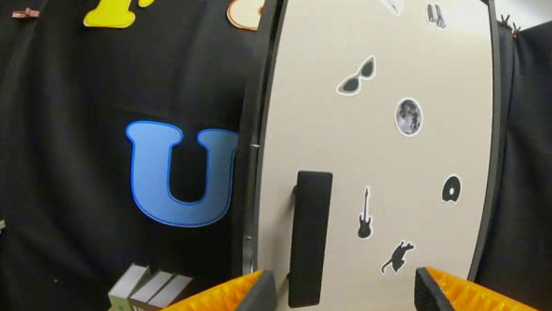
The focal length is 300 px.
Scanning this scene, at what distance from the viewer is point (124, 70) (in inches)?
29.49

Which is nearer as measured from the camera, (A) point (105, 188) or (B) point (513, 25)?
(A) point (105, 188)

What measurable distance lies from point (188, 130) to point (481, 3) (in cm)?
77.1

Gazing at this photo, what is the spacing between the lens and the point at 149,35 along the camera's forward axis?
29.71 inches

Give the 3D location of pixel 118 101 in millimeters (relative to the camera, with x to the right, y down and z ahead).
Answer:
(-451, -162, 754)

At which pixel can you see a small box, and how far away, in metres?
(149, 289), 0.528 metres

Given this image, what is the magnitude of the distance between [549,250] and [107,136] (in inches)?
59.70

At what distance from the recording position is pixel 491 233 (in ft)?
3.030

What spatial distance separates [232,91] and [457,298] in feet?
2.606

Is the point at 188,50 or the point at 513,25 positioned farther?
the point at 513,25

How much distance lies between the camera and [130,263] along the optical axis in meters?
0.783

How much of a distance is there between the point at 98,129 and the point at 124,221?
0.965ft

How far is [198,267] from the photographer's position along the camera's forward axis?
81.9 centimetres

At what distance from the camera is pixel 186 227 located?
0.812m

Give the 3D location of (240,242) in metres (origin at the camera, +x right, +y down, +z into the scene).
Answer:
(-0.053, 0.134, 0.392)

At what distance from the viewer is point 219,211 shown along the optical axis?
0.826 metres

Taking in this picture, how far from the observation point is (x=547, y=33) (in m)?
0.751
